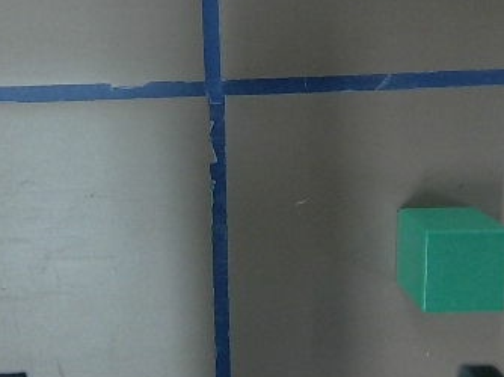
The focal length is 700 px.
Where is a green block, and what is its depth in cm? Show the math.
Position in the image: (453, 248)
Edge pixels: (453, 208), (453, 311)
Apparent size = 311 - 208 = 103 px
Physical size ≈ 6.2 cm
Distance from the camera = focal length · physical size / apparent size = 700 · 6.2 / 103 = 42.1 cm
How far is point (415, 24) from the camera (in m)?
0.423
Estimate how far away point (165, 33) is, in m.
0.422
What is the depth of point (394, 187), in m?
0.439
